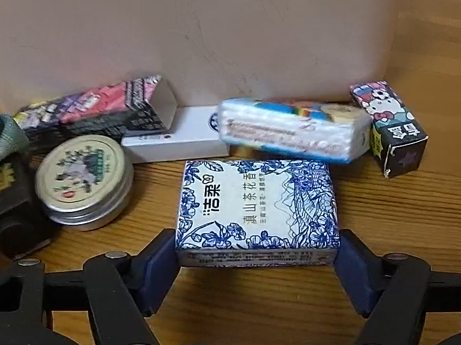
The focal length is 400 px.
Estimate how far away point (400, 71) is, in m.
0.266
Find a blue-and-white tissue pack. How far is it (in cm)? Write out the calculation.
Position in the image: (241, 211)
Edges: (177, 213), (336, 212)
Size in pixels = √((336 - 177)² + (213 - 212)²) = 159 px
True size ≈ 5.5 cm
Depth = focal length × true size / size in pixels = 400 × 5.5 / 159 = 13.8 cm
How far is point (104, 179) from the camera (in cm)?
18.3
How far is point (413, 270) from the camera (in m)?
0.089
